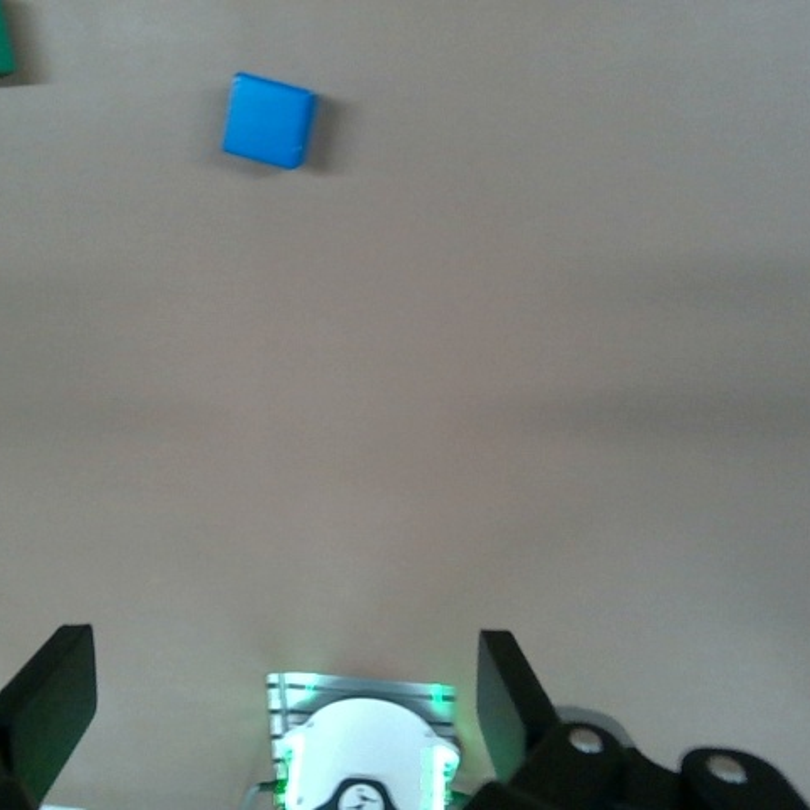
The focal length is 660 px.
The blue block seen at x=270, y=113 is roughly 2.1 inches across.
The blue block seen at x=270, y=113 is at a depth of 16.4 inches.
